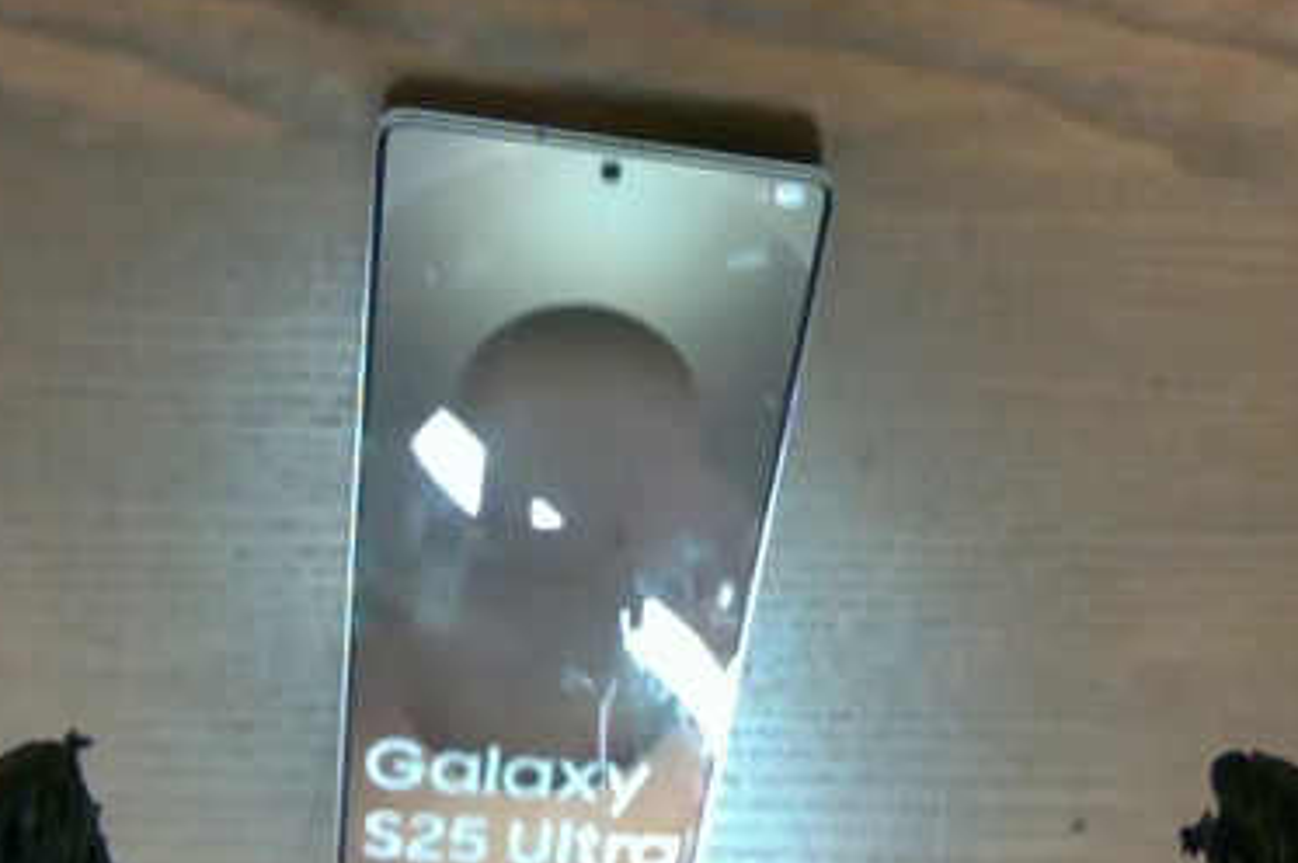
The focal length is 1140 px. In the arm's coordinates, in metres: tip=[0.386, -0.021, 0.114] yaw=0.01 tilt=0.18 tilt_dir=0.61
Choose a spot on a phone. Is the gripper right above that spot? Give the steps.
Phone: pixel (589, 259)
Going straight down, the gripper lands at: (580, 378)
Offset right in the picture ≈ 0.002 m
Offset up in the picture ≈ 0.022 m
Picture right, in the arm's axes = (cos(yaw), sin(yaw)) = (cos(0.01), sin(0.01)) = (1.000, 0.010)
Picture up, in the arm's axes = (-sin(yaw), cos(yaw)) = (-0.010, 1.000)
Move = offset right × picture right + offset up × picture up = 0.002 × (1.000, 0.010) + 0.022 × (-0.010, 1.000) = (0.002, 0.022) m
Goal = tip + move = (0.386, -0.021) + (0.002, 0.022) = (0.388, 0.001) m
Distance to move = √(0.002² + 0.022²) = 0.022 m
Lined up (within 0.02 m)? 0.022 ≥ 0.02, so no
